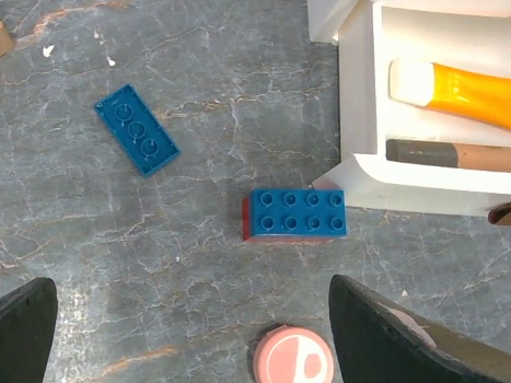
In the photo, does the pink disc lie right or left of the orange tube?
Answer:
Left
Which way does the orange tube have to go in the picture to reach the pink disc? Up or down?
Answer:
Down
